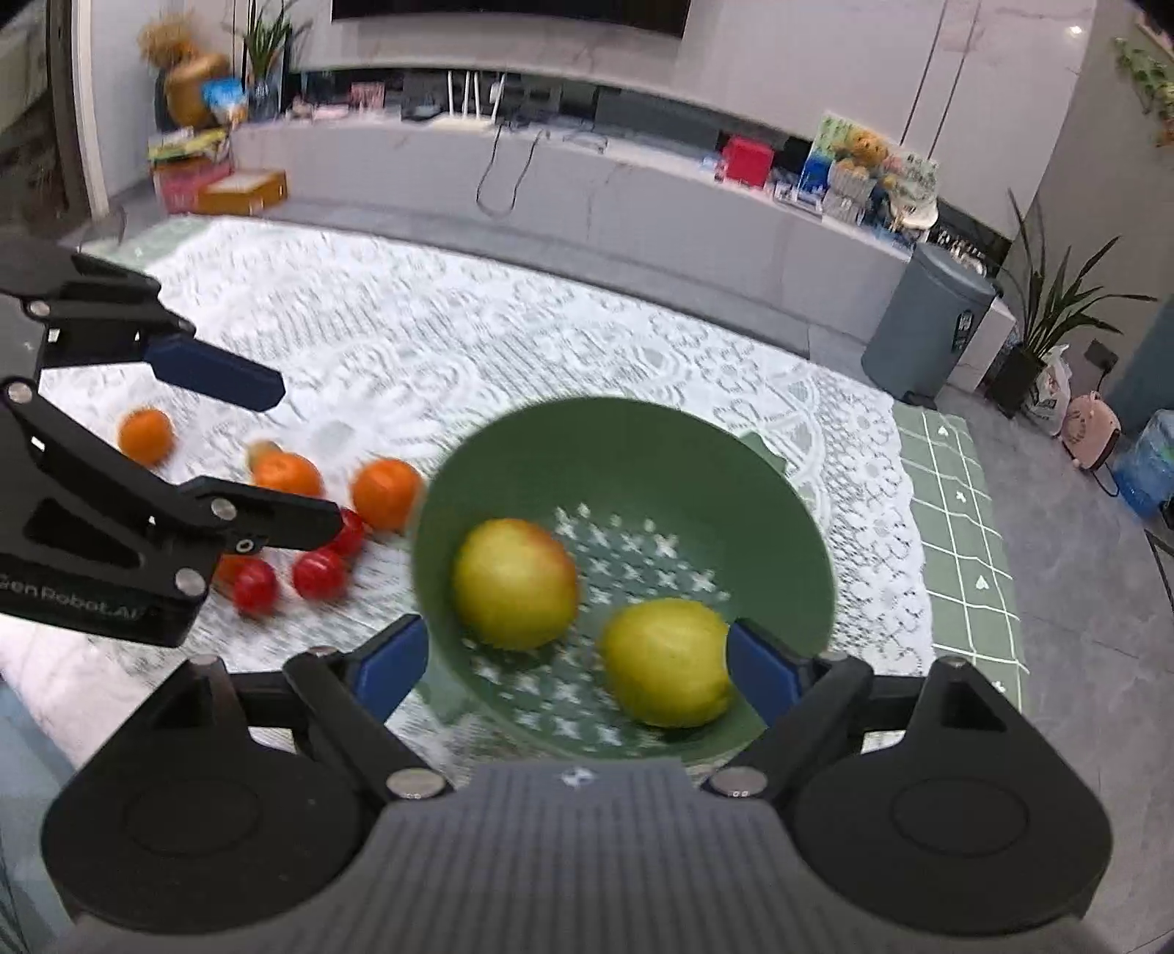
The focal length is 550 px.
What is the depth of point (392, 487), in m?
0.297
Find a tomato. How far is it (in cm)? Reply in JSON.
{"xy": [320, 571], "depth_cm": 26.6}
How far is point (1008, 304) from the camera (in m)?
1.307
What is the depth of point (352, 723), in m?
0.067
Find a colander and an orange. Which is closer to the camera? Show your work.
Colander: pixel (662, 505), depth ≈ 32.9 cm
Orange: pixel (385, 488), depth ≈ 29.6 cm
Comparison: 29.6 < 32.9
Closer to the camera: orange
